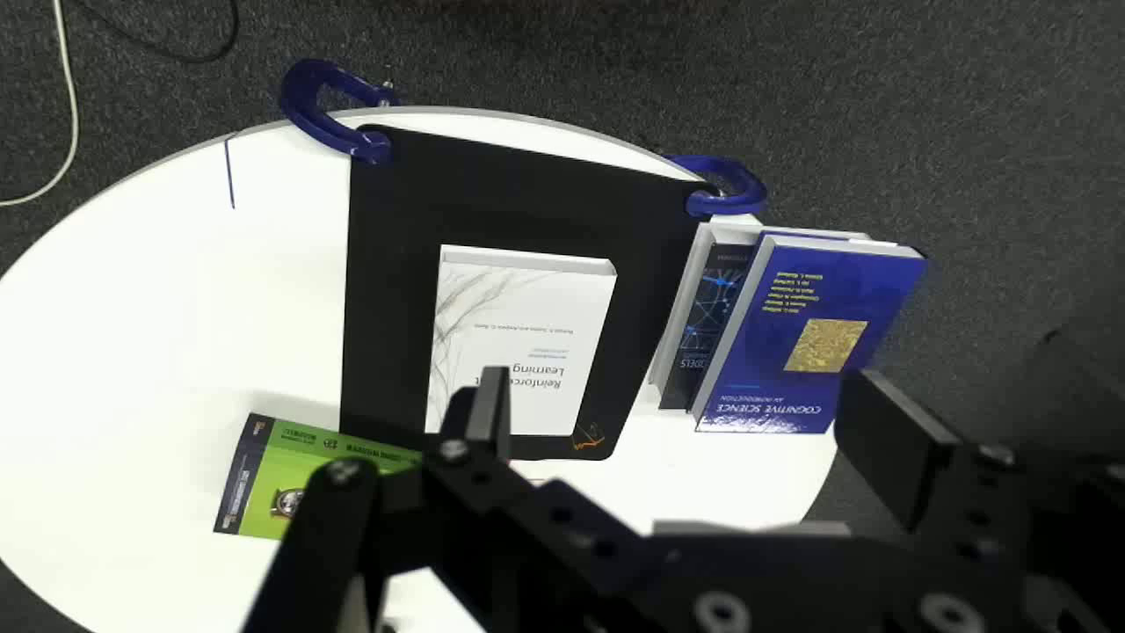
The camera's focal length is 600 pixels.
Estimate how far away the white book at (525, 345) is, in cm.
66.6
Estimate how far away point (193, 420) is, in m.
0.710
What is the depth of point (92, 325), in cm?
62.2
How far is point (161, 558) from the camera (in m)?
0.843
